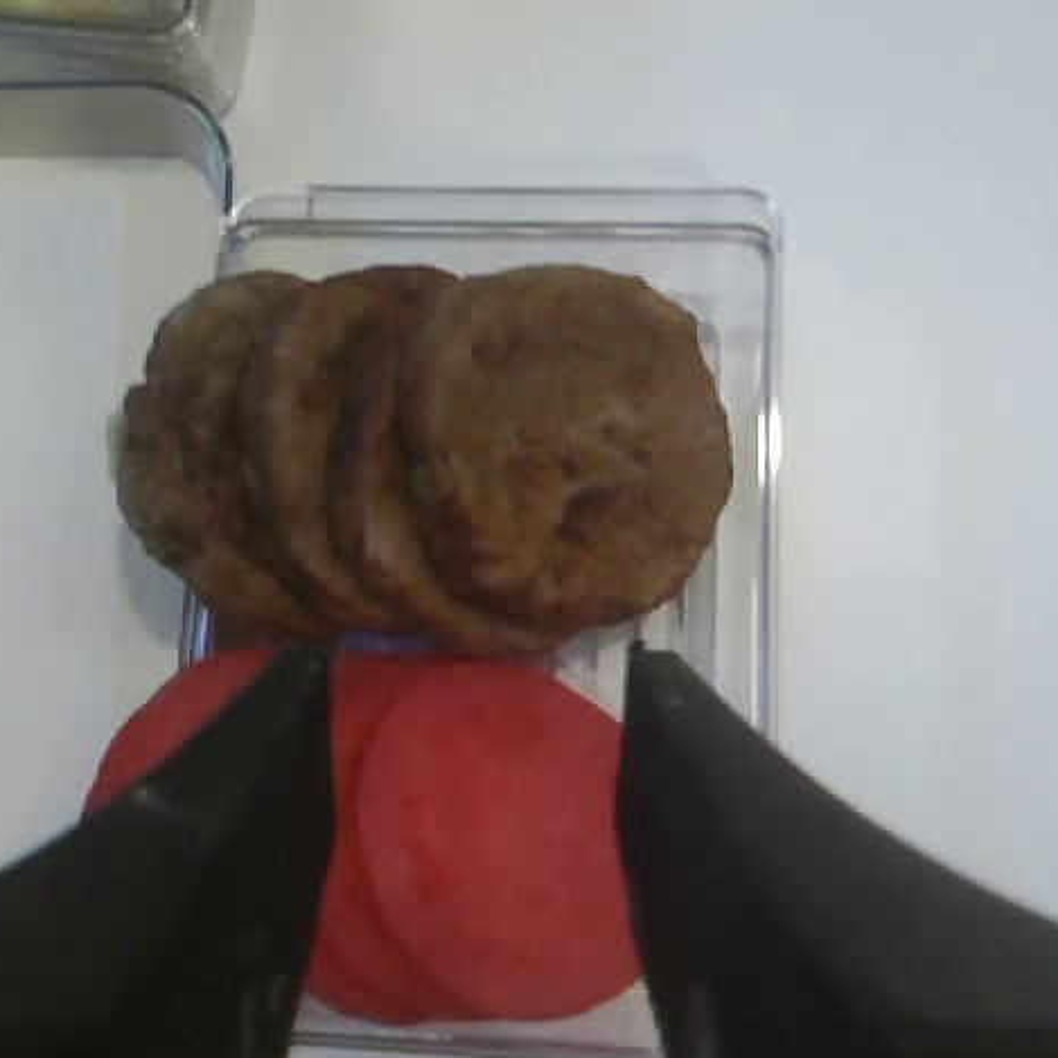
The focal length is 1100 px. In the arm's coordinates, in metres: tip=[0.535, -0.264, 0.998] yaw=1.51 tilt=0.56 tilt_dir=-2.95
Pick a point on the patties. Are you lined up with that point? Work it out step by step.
Patties: pixel (429, 443)
Going straight down, the gripper lands at: (567, 742)
Gap right in the image ≈ -0.025 m
Gap up in the image ≈ 0.064 m
Image right, in the arm's axes = (cos(yaw), sin(yaw)) = (cos(1.51), sin(1.51)) = (0.061, 0.998)
Image up, in the arm's axes = (-sin(yaw), cos(yaw)) = (-0.998, 0.061)
Move = gap right × image right + gap up × image up = -0.025 × (0.061, 0.998) + 0.064 × (-0.998, 0.061) = (-0.065, -0.021) m
Goal = tip + move = (0.535, -0.264) + (-0.065, -0.021) = (0.470, -0.285) m
Distance to move = √((-0.065)² + (-0.021)²) = 0.068 m
Lined up (within 0.02 m)? 0.068 ≥ 0.02, so no
